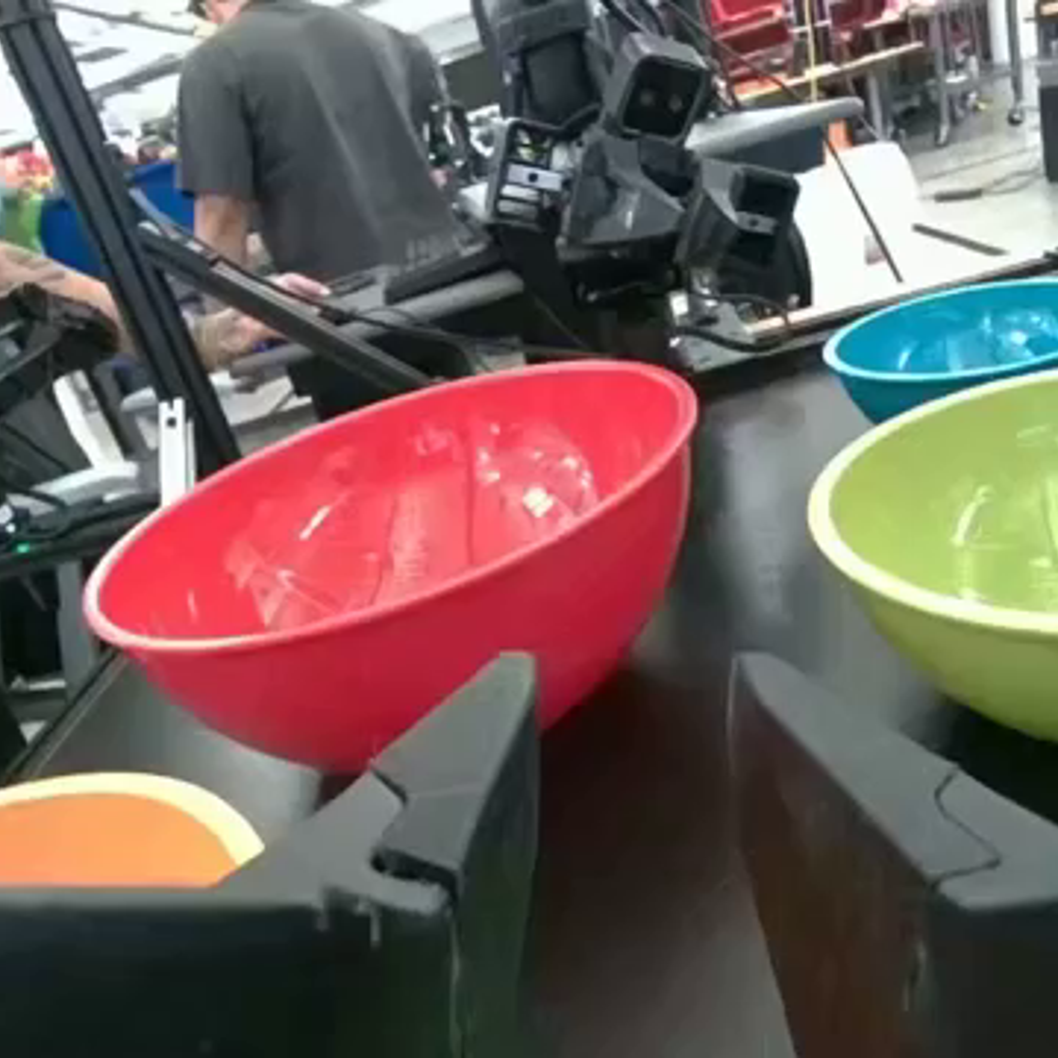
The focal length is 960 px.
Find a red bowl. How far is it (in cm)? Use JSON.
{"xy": [404, 559], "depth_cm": 44.7}
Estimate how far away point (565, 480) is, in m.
0.435
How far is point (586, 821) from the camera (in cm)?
30.4
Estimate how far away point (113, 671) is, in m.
0.508
